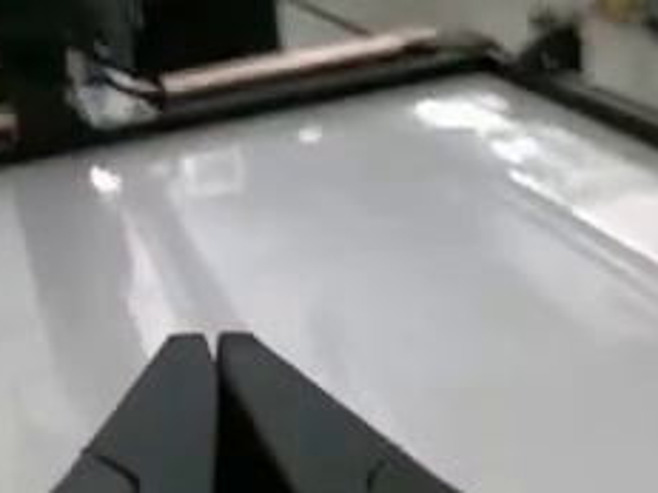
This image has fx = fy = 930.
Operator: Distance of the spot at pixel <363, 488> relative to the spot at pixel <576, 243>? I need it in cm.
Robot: 45.8 cm
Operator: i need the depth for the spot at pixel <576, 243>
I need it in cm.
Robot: 51.3 cm
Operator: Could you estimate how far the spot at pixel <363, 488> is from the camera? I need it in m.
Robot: 0.071 m
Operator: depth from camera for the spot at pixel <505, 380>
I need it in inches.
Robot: 15.9 in
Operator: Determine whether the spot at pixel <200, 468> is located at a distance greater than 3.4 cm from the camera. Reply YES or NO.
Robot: YES
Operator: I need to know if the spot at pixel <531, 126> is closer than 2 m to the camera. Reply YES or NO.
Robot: YES
